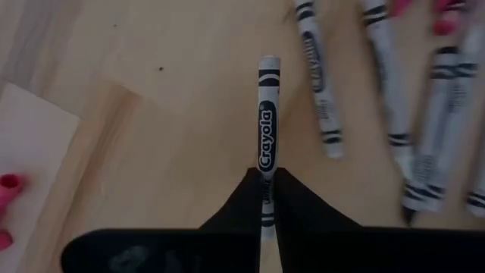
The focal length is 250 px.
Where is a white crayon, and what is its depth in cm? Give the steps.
Location: (443, 67)
Endpoints: (412, 209), (448, 47)
Size in the image = sqrt((448 - 412)^2 + (209 - 47)^2) = 166 px
Physical size ≈ 8.2 cm
Distance from the camera = focal length * physical size / size in the image = 250 * 8.2 / 166 = 12.3 cm
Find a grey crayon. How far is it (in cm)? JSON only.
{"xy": [376, 18], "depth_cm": 11.4}
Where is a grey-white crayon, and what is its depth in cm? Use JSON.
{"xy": [268, 105], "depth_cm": 9.6}
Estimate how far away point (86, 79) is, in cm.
12.6
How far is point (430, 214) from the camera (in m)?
0.131
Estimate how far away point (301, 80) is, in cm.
12.3
